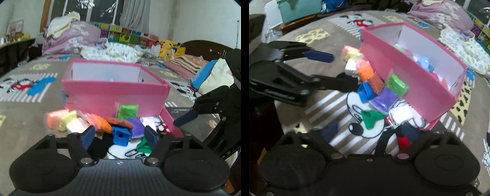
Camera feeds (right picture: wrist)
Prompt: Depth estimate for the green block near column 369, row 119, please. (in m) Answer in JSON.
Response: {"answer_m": 0.223}

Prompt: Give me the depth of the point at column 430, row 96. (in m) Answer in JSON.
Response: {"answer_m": 0.202}

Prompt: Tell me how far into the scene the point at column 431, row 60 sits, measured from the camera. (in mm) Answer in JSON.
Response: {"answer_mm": 342}

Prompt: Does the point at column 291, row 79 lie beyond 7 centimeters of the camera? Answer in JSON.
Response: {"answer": true}

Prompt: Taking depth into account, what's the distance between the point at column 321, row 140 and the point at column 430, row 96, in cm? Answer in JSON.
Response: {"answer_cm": 20.7}

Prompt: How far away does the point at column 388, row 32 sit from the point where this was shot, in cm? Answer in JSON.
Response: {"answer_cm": 33.2}

